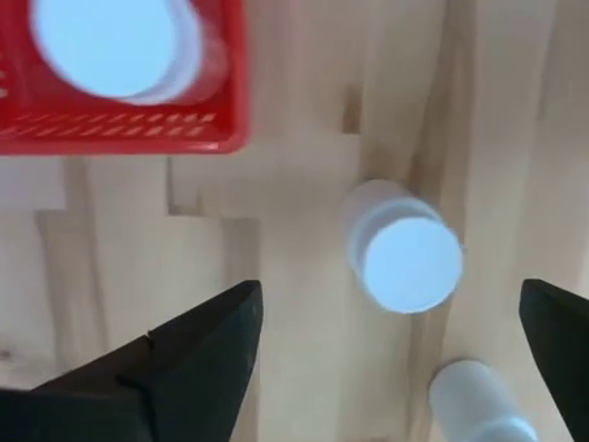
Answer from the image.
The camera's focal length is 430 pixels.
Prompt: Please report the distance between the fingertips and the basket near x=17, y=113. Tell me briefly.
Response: The gap from the gripper tips to the basket near x=17, y=113 is around 17.9 cm.

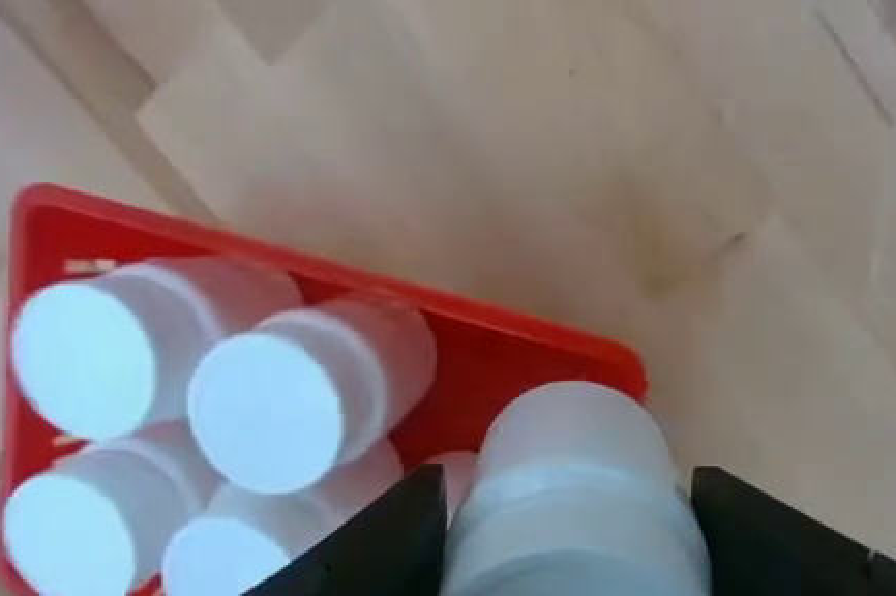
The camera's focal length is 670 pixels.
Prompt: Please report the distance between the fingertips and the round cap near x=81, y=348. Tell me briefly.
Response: The gap from the gripper tips to the round cap near x=81, y=348 is around 10.4 cm.

